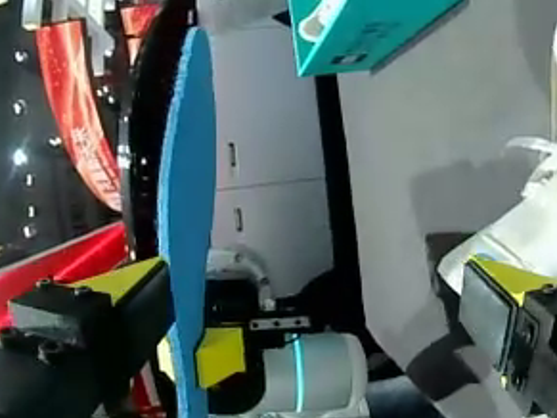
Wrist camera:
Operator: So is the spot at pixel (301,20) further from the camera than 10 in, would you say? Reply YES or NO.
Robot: YES
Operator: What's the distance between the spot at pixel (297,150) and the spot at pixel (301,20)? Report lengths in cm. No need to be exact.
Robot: 194
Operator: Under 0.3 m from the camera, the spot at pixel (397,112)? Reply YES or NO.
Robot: NO
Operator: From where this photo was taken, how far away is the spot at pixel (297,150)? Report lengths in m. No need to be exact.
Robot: 2.63
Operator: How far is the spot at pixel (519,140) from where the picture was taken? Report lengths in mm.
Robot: 328
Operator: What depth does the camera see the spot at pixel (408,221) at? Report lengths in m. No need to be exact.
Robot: 0.66
